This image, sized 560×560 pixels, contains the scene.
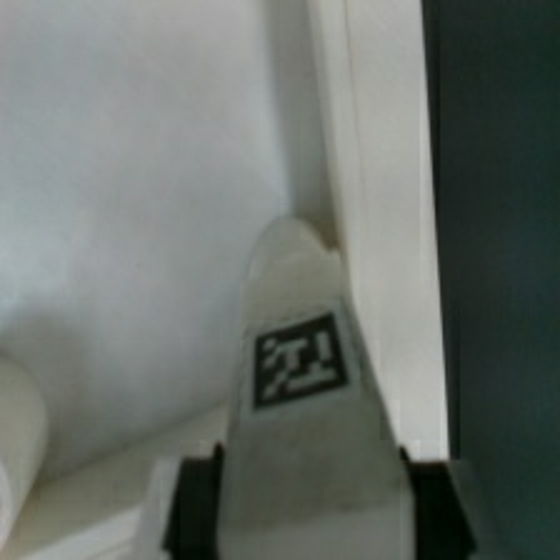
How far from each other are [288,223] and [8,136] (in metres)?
0.099

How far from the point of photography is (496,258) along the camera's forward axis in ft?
0.523

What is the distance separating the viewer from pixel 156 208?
0.145m

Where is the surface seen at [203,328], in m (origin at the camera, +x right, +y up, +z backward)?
(-0.031, -0.012, -0.155)

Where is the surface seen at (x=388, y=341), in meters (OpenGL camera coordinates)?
(0.035, -0.012, -0.131)

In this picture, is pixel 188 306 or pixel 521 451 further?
pixel 521 451

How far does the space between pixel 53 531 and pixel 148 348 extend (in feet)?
0.158

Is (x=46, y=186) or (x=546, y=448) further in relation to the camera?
(x=546, y=448)

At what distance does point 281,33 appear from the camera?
13.7 cm

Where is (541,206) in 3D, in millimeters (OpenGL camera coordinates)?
(102, 15, -157)

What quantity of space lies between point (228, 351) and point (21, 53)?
0.301ft

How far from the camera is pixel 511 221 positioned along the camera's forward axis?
15.7 centimetres

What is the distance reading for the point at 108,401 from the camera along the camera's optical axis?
0.516 ft

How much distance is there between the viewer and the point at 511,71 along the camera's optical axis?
0.146m

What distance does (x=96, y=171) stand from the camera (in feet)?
0.462

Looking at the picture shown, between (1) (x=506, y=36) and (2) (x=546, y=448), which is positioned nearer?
(1) (x=506, y=36)

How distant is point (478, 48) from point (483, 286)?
0.053 m

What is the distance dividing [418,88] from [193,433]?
10.7 cm

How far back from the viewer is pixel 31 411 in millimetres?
149

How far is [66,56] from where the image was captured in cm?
13.3

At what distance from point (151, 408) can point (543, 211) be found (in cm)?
16.3
